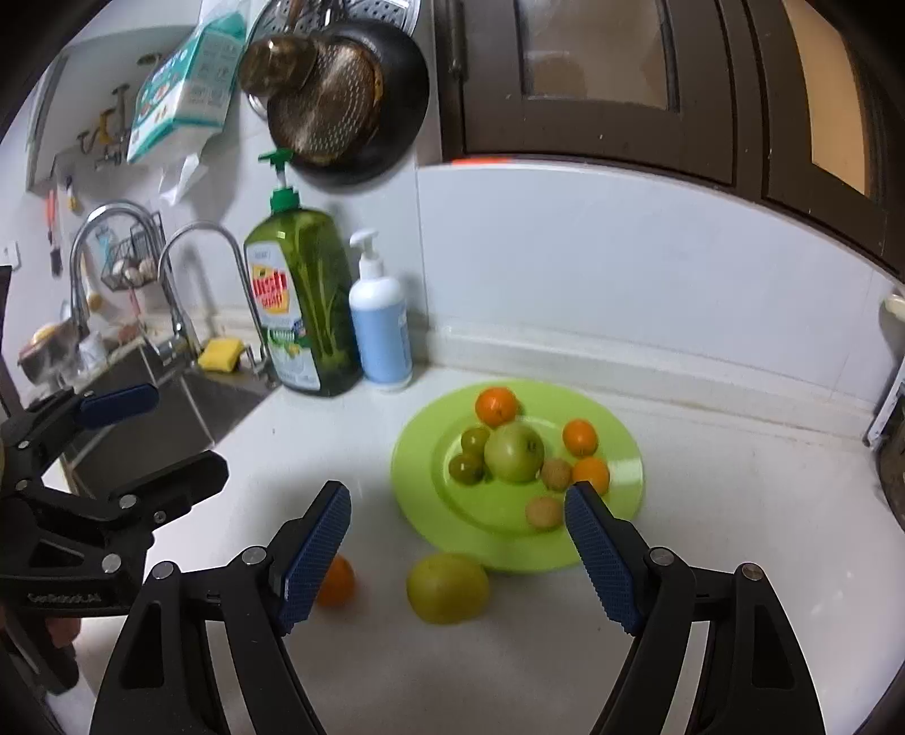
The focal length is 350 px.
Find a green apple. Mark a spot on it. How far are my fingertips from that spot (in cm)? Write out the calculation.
Where the fingertips would meet: pixel (460, 484), depth ≈ 12.9 cm
Green apple: pixel (513, 452), depth ≈ 26.8 cm
Ahead = object depth - fingertip depth = 26.8 - 12.9 = 13.9 cm
Right of the fingertips ≈ 4.3 cm
Down from the fingertips ≈ 1.4 cm
Straight-line distance = √(ahead² + right² + down²) = √(13.9² + 4.3² + 1.4²) = 14.6 cm
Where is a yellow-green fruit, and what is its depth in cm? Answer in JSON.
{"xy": [447, 588], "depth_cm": 17.6}
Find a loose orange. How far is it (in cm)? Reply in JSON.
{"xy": [336, 582], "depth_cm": 19.1}
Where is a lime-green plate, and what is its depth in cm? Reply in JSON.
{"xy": [412, 498], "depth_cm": 26.7}
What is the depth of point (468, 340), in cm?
42.5
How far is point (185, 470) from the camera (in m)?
0.098
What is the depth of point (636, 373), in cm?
36.7
